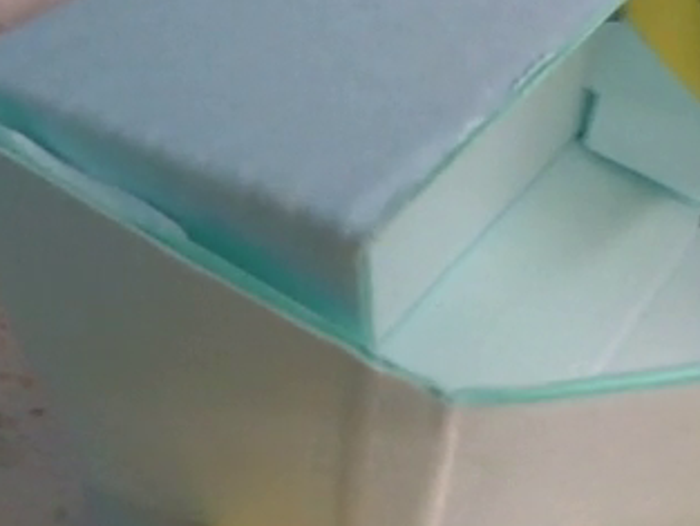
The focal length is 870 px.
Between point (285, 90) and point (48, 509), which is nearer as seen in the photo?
point (285, 90)

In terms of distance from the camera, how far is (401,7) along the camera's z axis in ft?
0.256

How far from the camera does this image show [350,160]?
6.5 cm

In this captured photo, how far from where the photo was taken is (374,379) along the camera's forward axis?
6.2 cm

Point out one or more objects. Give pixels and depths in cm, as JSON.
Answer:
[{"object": "paper box", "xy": [437, 466], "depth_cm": 6.5}]

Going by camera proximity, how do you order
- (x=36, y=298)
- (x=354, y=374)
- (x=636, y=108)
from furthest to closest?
1. (x=636, y=108)
2. (x=36, y=298)
3. (x=354, y=374)

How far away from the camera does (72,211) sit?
7.2cm

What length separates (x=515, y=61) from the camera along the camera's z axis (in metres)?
0.072

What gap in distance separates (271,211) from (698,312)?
0.161m

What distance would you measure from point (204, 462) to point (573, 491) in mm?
35

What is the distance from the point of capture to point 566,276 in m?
0.194

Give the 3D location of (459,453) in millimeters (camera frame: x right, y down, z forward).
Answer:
(8, 14, 64)

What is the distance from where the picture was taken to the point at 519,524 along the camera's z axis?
0.244ft

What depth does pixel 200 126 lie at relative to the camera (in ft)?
0.223

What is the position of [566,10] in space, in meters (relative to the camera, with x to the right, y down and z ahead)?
(0.020, -0.023, 0.077)

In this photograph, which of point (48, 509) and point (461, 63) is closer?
point (461, 63)

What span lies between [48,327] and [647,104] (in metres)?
0.149
